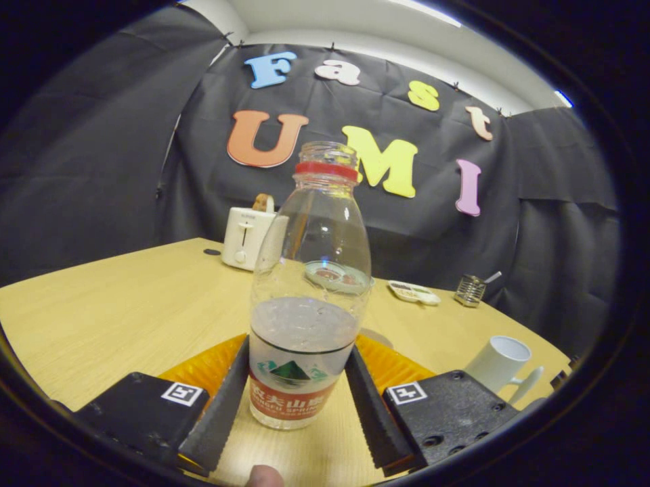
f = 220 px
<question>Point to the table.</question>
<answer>[127, 318]</answer>
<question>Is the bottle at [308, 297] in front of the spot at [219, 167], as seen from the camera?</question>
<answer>yes</answer>
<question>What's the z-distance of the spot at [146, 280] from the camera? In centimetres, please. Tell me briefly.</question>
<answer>Close to 29.9 centimeters.</answer>
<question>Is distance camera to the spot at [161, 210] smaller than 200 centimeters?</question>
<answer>yes</answer>
